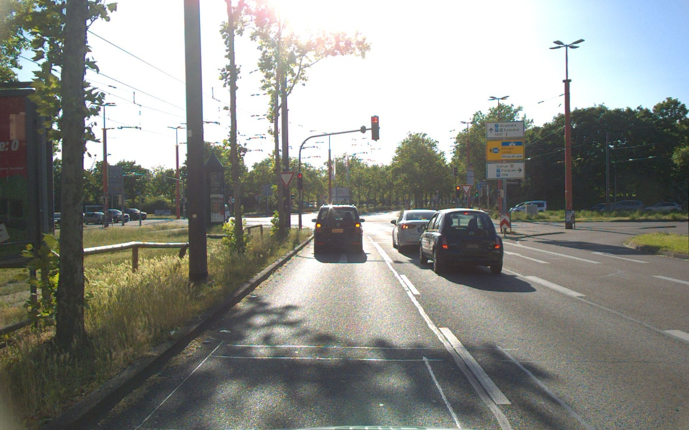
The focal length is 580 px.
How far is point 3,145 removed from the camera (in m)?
6.47

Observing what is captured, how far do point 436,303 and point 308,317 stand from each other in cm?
231

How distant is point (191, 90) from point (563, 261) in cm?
1140

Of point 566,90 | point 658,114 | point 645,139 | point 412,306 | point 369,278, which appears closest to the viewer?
point 412,306

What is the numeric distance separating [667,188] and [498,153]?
2078 inches

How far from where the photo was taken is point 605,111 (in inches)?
3050

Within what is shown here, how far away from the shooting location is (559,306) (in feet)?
30.7

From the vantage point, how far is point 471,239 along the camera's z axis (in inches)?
543

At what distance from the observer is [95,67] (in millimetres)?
5565

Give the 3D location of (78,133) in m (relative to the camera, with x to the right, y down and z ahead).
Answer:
(-2.55, -0.70, 5.43)

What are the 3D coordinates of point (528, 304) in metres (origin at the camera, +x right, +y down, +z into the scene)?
(2.89, 1.44, 9.39)

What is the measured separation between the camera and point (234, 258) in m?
12.5

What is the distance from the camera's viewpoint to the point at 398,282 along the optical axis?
39.7 ft

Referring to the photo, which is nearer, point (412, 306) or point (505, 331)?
point (505, 331)

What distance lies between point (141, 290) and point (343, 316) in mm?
2752

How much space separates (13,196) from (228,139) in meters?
9.20

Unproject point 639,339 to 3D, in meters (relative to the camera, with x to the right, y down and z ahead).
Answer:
(3.48, 1.47, 6.97)

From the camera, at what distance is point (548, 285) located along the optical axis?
11.8 meters

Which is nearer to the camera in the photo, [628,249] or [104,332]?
[104,332]

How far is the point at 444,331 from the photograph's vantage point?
731 centimetres

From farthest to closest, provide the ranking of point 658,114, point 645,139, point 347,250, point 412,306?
point 658,114
point 645,139
point 347,250
point 412,306

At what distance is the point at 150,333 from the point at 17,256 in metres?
1.59

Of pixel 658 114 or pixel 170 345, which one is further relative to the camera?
pixel 658 114
